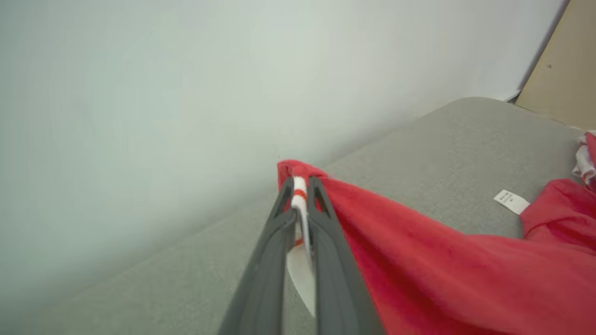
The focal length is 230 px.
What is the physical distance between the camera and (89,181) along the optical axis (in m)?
0.274

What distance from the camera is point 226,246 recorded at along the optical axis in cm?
26.3

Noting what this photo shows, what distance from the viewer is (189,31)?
25.5 cm

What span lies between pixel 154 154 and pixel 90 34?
14.6cm

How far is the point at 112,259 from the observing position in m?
0.340

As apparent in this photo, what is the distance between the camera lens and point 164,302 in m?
0.217

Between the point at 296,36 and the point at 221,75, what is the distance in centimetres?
12.1

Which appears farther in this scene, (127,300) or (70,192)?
(70,192)

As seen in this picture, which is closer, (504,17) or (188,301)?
(188,301)

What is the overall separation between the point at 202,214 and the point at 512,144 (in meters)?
0.536

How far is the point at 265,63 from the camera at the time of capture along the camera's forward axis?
319 mm

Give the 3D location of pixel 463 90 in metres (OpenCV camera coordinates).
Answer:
(0.488, -0.207, 0.644)

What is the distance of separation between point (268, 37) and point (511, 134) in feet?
1.457

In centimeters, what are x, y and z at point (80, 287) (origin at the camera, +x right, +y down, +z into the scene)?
(-33.4, 19.7, 33.2)

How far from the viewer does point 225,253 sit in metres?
0.256

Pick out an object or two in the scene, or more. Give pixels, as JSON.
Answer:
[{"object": "garment", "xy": [443, 260]}]

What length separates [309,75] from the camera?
36.6 centimetres

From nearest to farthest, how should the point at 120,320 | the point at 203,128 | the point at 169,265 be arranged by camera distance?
the point at 120,320
the point at 169,265
the point at 203,128
